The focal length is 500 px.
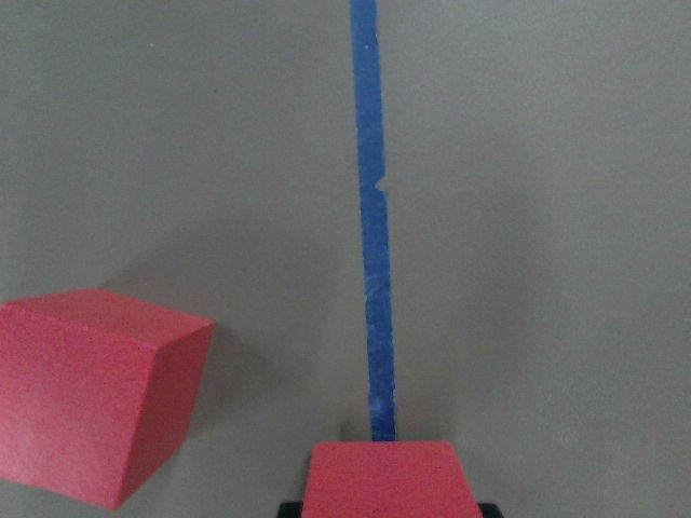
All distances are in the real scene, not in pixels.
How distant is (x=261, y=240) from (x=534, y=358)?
0.112 metres

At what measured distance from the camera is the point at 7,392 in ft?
0.468

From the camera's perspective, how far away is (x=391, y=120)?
187mm

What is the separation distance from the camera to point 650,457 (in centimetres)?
18.4

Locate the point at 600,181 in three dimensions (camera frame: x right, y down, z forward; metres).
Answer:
(0.094, -0.028, 0.183)

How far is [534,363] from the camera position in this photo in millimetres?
186

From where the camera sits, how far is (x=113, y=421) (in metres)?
0.141

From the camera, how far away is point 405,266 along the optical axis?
18.8 cm

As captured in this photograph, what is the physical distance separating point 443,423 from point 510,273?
6.2 centimetres

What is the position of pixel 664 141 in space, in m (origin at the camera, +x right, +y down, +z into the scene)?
(0.117, -0.042, 0.181)

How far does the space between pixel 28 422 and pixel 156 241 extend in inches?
2.99

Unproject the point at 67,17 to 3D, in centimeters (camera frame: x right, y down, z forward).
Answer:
(-10.9, -9.4, 19.4)

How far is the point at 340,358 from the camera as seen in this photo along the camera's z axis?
0.622ft

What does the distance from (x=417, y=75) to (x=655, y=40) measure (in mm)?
87

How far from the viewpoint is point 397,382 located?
0.618 ft

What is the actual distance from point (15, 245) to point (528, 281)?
7.85 inches

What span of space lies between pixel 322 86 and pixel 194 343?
106 mm

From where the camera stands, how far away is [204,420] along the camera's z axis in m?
0.193
